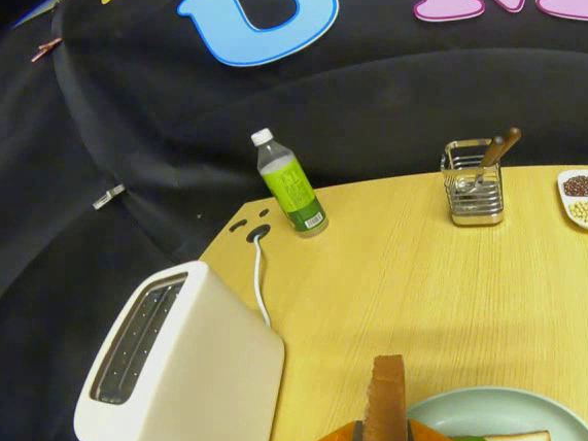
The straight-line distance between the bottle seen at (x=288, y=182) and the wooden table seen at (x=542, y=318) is 41.3 centimeters.
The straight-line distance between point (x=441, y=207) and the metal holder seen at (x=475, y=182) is 12.1 centimeters.
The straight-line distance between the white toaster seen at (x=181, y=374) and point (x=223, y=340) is 6.1 centimeters.
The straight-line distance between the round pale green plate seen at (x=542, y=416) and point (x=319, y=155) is 66.6 centimeters.
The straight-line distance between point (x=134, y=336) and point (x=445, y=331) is 30.9 centimeters.
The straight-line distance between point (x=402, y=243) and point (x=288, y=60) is 46.6 centimeters.
